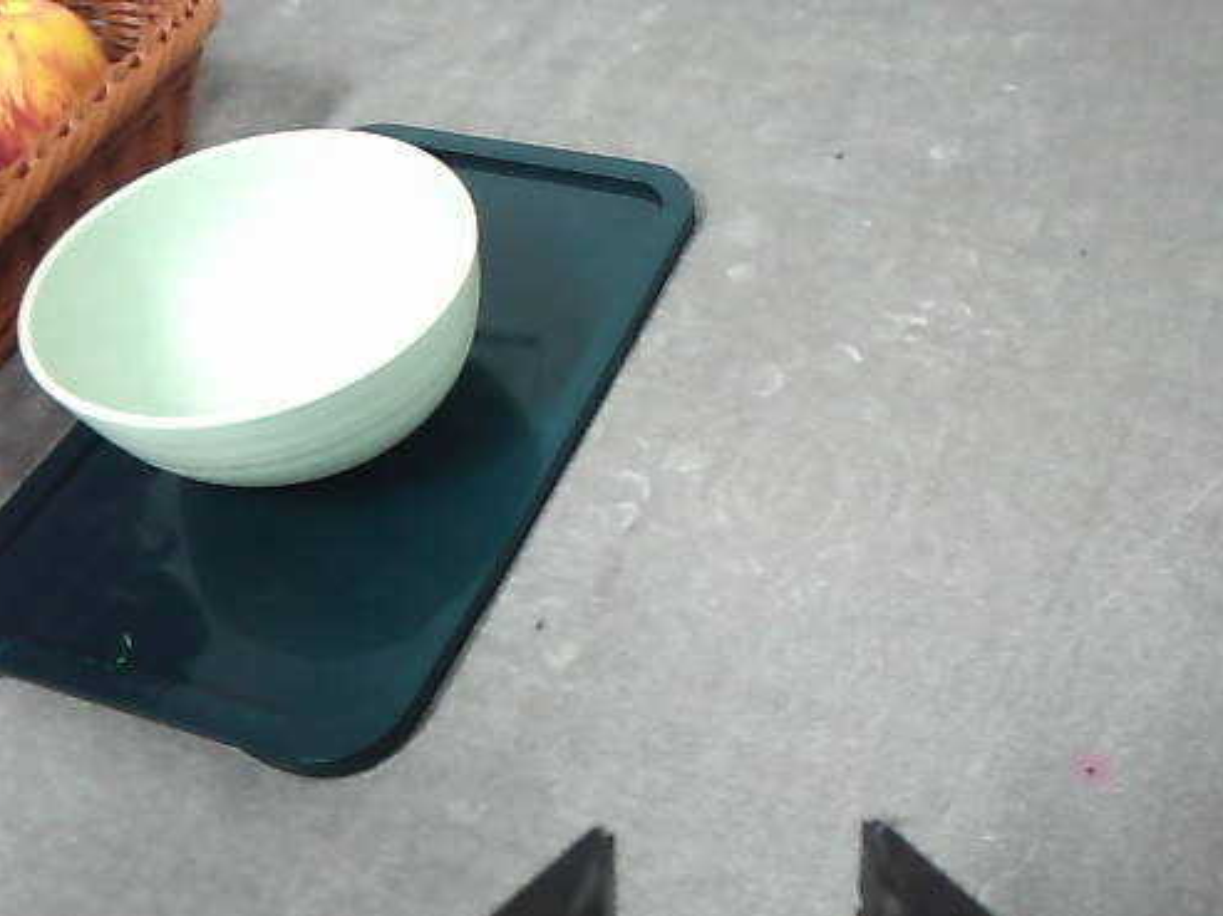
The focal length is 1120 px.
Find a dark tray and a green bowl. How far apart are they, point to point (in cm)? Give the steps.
Dark tray: pixel (527, 445), depth ≈ 36.2 cm
Green bowl: pixel (261, 299), depth ≈ 38.4 cm
Gap across the image ≈ 10.8 cm
Depth gap = 38.4 - 36.2 = 2.2 cm
Distance = √(gap across the image² + depth gap²) = √(10.8² + 2.2²) = 11.0 cm
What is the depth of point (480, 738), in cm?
30.7
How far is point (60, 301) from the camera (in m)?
0.338
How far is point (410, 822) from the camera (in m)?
0.294
